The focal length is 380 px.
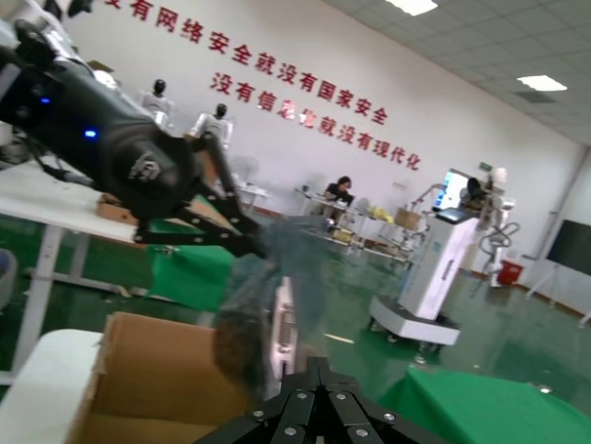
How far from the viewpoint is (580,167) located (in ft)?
24.967

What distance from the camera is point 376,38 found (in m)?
6.549

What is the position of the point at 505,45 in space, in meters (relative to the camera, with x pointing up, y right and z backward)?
(2.459, 2.927, -5.297)

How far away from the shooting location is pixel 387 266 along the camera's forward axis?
6159mm

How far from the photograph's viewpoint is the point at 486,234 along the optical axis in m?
3.143

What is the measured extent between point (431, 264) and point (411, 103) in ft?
15.194

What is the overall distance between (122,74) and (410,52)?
4.800 meters

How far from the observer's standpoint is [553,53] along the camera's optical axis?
499.0cm

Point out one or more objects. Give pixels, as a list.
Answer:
- card [286,332]

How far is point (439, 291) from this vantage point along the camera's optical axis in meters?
3.162

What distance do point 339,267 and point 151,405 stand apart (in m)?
4.651

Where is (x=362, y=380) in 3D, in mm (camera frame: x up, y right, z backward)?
(-1024, 433, -2453)

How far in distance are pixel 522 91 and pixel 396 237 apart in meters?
3.306

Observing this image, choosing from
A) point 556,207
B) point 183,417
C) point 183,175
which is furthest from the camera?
point 556,207

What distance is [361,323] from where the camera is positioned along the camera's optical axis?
3.407 meters

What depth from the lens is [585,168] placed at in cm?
740.8

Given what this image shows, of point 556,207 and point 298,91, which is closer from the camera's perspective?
point 298,91

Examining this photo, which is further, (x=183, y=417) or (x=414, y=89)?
(x=414, y=89)
